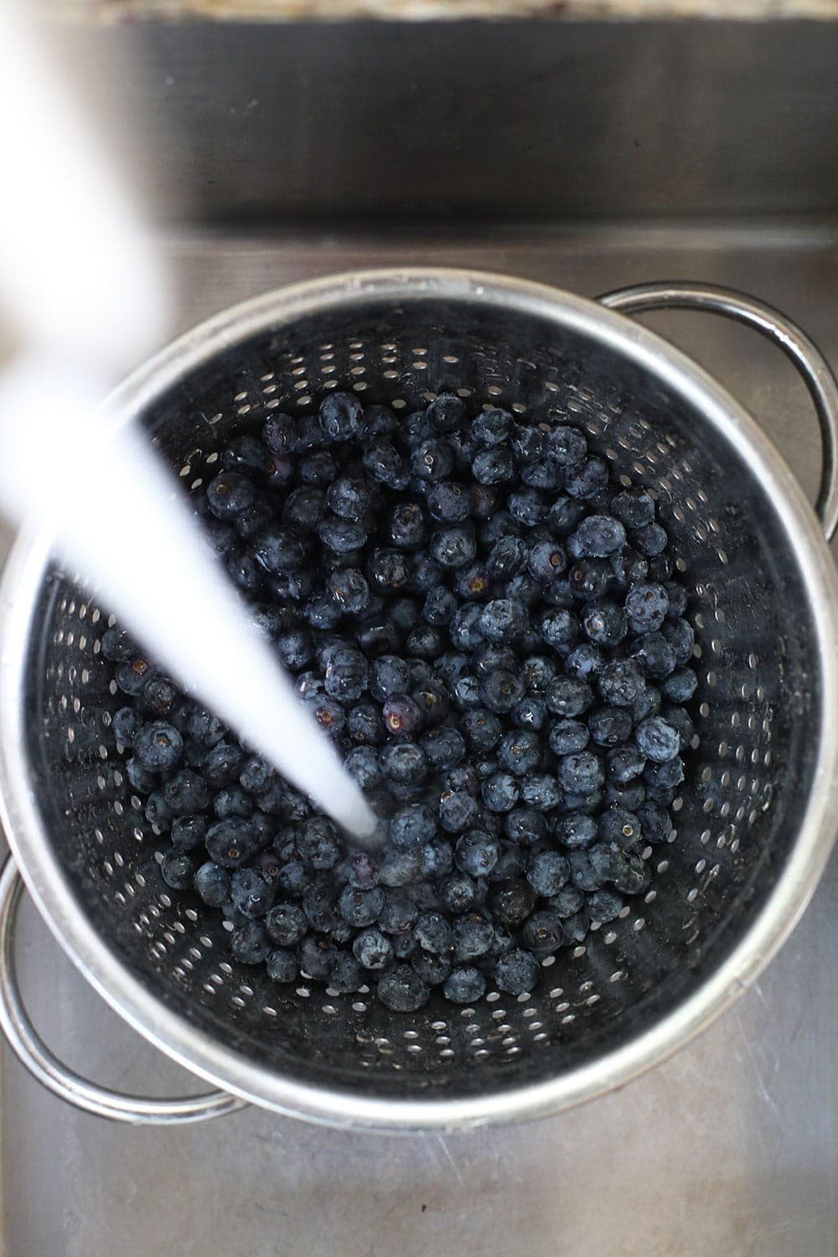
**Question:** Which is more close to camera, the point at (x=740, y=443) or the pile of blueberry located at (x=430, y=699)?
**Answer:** The point at (x=740, y=443).

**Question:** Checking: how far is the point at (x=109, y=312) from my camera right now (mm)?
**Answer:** 478 millimeters.

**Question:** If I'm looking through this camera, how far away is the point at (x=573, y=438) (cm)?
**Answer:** 41.0 centimeters.

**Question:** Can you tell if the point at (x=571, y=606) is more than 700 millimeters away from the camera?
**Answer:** No.

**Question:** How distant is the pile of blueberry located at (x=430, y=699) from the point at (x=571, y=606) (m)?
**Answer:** 0.052 meters.

